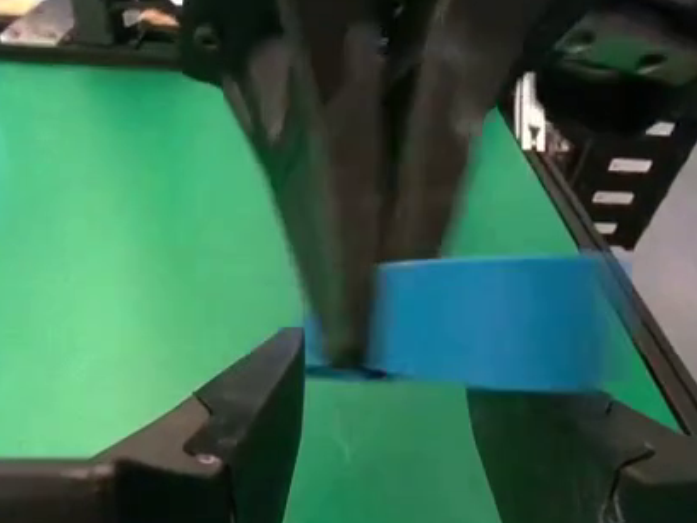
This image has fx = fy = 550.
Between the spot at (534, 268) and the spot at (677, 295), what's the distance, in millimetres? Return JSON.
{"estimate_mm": 1699}

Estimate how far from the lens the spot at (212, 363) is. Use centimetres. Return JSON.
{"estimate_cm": 26.2}

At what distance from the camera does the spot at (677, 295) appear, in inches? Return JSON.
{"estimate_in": 59.7}

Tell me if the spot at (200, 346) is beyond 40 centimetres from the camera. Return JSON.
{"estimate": false}

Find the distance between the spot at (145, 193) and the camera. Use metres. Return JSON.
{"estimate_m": 0.355}

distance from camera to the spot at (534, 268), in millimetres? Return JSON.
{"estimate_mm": 63}

